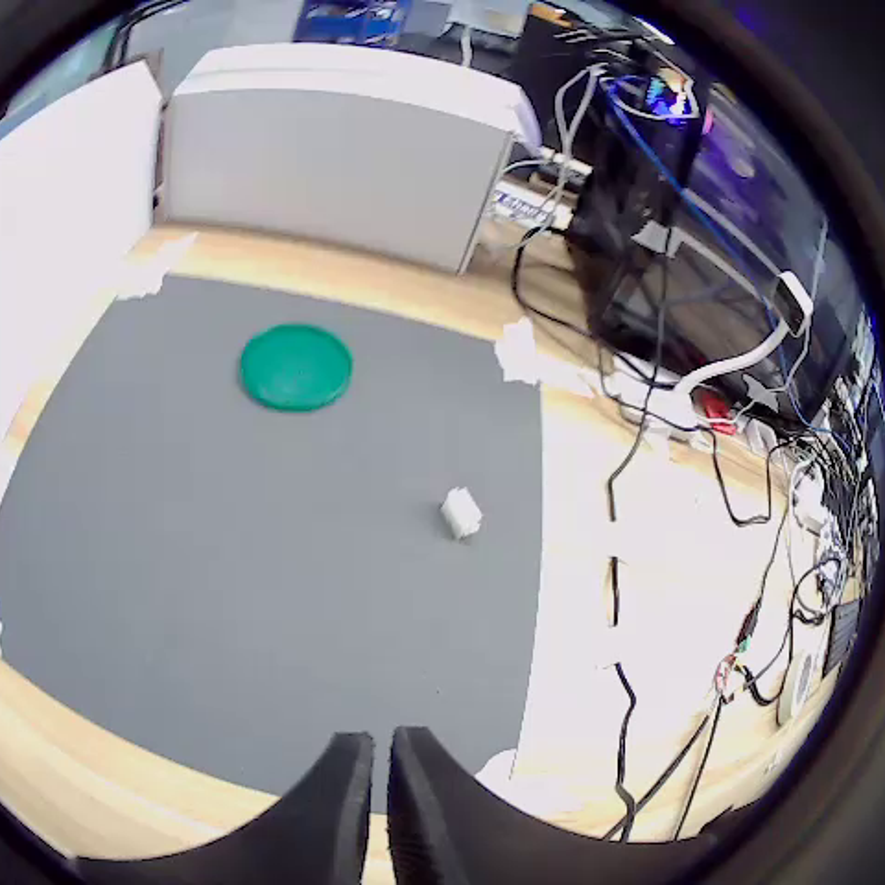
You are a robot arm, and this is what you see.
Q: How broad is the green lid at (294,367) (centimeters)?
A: The width of the green lid at (294,367) is 8.3 centimeters.
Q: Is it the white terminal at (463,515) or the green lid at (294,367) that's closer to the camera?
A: Comparing how far the white terminal at (463,515) and the green lid at (294,367) are from the camera, the nearer is the white terminal.
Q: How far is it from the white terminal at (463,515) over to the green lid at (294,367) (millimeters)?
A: The segment joining the white terminal at (463,515) and the green lid at (294,367) has a length of 164 millimeters.
